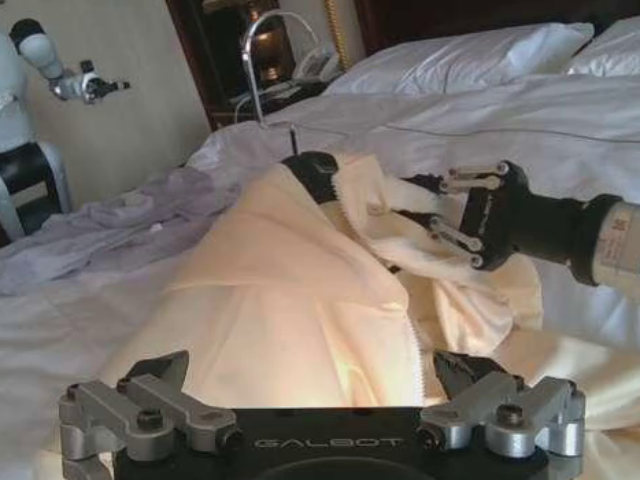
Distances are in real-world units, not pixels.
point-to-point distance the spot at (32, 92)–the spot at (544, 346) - 3.36 m.
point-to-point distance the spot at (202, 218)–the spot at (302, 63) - 1.49 m.
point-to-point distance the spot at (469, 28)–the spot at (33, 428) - 1.89 m.
